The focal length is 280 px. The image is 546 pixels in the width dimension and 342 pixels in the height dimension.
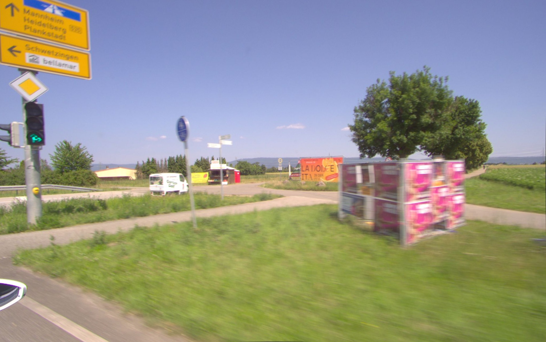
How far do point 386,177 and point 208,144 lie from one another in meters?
9.19

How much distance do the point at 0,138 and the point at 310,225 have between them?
872 cm

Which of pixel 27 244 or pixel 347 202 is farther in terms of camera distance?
pixel 347 202

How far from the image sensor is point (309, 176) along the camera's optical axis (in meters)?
30.6

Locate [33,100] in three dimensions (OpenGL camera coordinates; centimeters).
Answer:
(-675, 204, -787)

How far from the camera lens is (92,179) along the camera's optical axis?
36024 mm

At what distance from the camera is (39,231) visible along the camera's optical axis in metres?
7.56

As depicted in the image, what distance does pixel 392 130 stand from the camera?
2751 cm

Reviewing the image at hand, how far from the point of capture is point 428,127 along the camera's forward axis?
28.5 meters

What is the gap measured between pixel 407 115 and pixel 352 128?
6.61m

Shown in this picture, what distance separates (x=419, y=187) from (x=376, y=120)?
24.8 metres

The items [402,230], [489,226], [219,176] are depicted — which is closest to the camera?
[402,230]

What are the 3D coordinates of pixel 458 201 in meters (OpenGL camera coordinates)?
(5.12, -0.67, -7.73)

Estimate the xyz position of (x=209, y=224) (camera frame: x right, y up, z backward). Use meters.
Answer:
(-1.80, -1.29, -7.82)

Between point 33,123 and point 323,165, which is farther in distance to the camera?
point 323,165

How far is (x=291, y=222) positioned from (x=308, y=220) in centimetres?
69

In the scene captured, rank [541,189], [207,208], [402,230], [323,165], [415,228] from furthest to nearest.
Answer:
[323,165] > [541,189] > [207,208] > [402,230] > [415,228]

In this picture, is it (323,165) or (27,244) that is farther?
(323,165)

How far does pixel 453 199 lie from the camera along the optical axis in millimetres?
7515

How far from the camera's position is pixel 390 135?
2714cm

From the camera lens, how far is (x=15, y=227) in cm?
743

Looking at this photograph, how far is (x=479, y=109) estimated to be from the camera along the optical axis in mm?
42773

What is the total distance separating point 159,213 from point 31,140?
4.38 m
